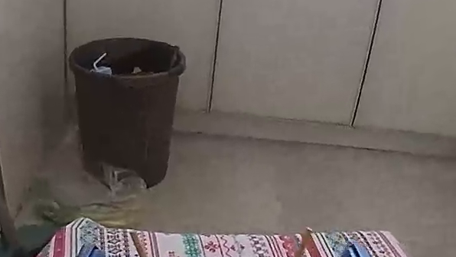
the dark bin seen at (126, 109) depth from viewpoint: 37.8in
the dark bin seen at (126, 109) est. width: 8.6in
